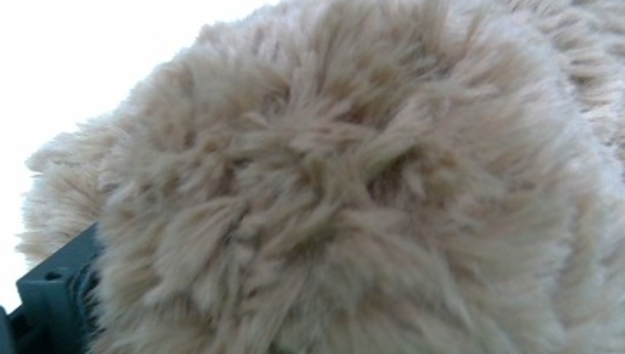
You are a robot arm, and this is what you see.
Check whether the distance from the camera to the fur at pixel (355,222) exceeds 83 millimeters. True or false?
False.
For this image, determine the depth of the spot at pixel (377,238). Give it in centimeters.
The estimated depth of the spot at pixel (377,238) from the camera is 6 centimeters.
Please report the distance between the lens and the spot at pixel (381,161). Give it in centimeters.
The camera sees the spot at pixel (381,161) at a depth of 6 centimeters.
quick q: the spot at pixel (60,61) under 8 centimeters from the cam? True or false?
False.
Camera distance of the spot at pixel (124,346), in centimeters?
From the lens, the spot at pixel (124,346) is about 6 centimeters away.
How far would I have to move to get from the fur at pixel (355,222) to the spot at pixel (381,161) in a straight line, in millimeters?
The segment joining the fur at pixel (355,222) and the spot at pixel (381,161) has a length of 11 millimeters.
